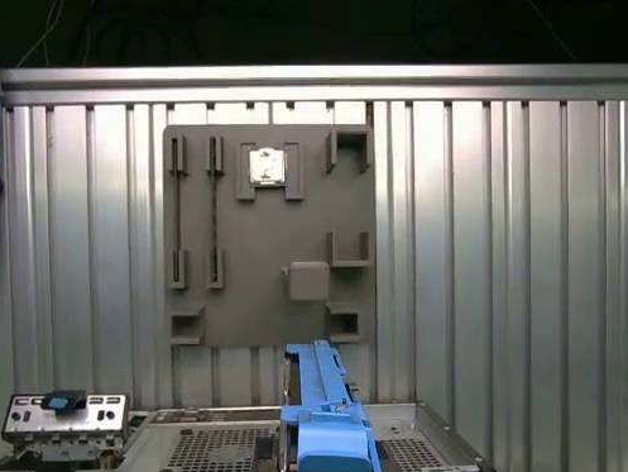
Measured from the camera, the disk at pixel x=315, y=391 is 16.6 centimetres away.
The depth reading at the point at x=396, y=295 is 50.1 centimetres.
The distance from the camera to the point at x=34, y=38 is 129.1 centimetres.
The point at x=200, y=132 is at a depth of 48.5 centimetres.
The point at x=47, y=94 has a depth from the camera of 48.5 centimetres.
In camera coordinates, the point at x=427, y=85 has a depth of 51.5 centimetres.
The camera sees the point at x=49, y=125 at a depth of 48.7 centimetres.
